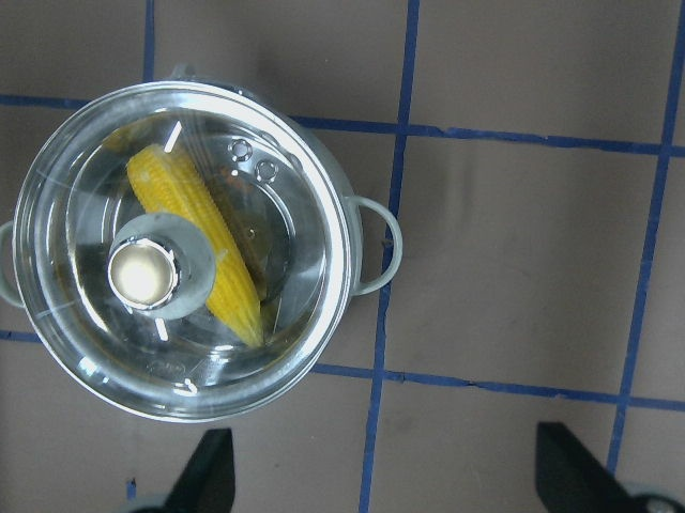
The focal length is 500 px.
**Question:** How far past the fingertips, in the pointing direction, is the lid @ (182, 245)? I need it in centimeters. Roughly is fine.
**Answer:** 16

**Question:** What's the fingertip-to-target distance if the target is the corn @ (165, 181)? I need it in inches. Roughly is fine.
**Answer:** 11

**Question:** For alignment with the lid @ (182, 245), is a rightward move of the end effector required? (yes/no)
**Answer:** no

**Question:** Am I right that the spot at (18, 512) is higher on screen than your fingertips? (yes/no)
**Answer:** no

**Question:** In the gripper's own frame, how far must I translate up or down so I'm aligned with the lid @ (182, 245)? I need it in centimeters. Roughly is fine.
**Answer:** up 5

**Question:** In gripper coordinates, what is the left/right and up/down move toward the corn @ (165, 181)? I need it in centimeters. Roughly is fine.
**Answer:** left 15 / up 9

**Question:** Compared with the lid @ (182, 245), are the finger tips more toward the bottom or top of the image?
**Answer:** bottom

